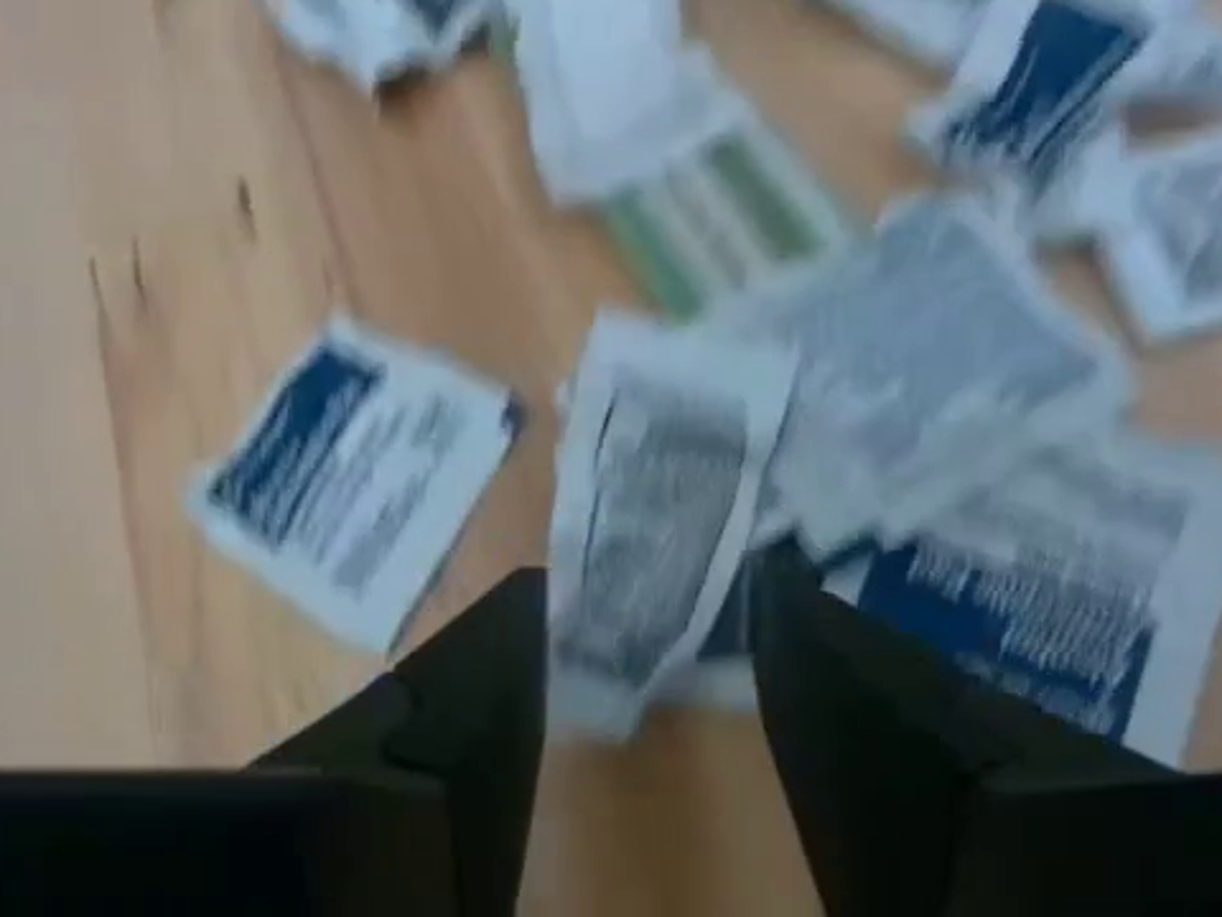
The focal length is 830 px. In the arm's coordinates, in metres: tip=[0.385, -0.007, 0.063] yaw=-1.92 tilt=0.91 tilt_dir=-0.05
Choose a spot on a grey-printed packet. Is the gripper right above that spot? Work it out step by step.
Grey-printed packet: at (645, 520)
Spot straight below the gripper: (682, 640)
Offset right in the image ≈ -0.003 m
Offset up in the image ≈ 0.018 m
Image right, in the arm's axes = (cos(yaw), sin(yaw)) = (cos(-1.92), sin(-1.92)) = (-0.342, -0.940)
Image up, in the arm's axes = (-sin(yaw), cos(yaw)) = (0.940, -0.342)
Move = offset right · image right + offset up · image up = -0.003 · (-0.342, -0.940) + 0.018 · (0.940, -0.342) = (0.018, -0.003) m
Target = tip + move = (0.385, -0.007) + (0.018, -0.003) = (0.403, -0.010) m
Distance to move = √(0.018² + (-0.003)²) = 0.018 m
Lined up (within 0.02 m)? 0.018 < 0.02, so yes
